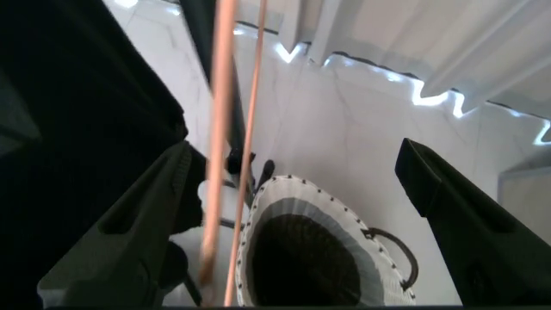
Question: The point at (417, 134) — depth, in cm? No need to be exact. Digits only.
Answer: 117

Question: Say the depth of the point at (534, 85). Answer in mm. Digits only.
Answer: 1052

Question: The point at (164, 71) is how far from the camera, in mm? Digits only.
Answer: 1194

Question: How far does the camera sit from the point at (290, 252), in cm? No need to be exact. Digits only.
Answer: 99

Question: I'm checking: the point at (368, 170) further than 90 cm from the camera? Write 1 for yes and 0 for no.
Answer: 1

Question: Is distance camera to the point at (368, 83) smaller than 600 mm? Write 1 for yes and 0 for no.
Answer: 0

